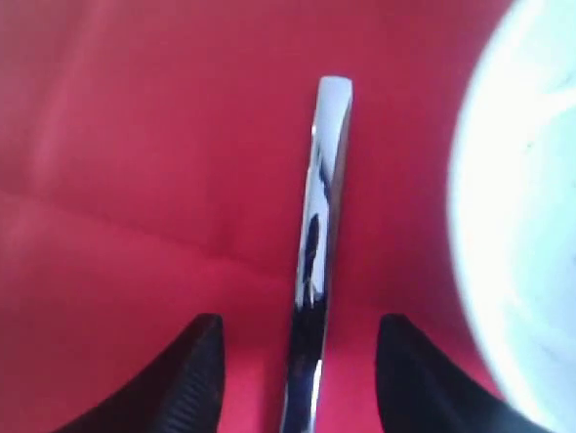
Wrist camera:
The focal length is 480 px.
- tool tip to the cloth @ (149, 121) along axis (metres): 0.039
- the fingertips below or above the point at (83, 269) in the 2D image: below
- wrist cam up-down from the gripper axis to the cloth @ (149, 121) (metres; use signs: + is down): -0.050
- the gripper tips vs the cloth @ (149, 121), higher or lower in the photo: lower
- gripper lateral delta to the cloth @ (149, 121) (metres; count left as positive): 0.044
